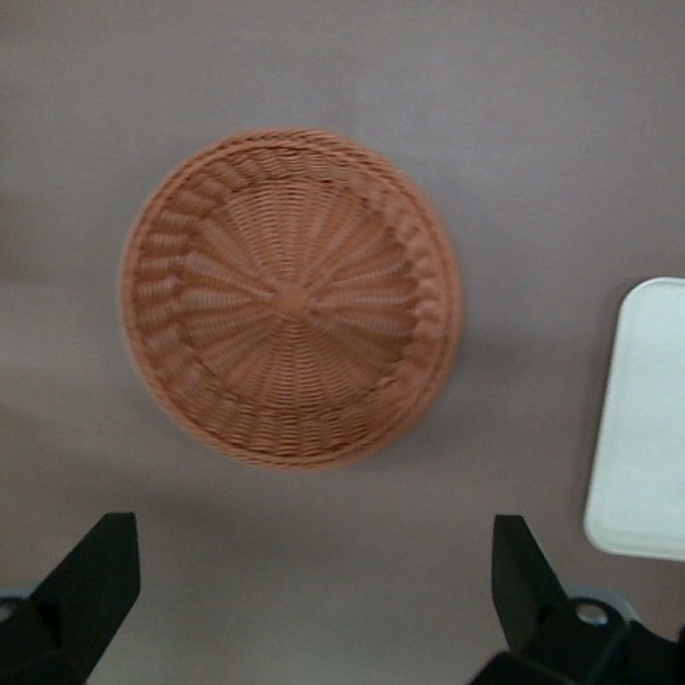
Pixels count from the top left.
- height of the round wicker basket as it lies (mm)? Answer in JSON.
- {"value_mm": 59}
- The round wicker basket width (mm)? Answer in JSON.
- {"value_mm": 291}
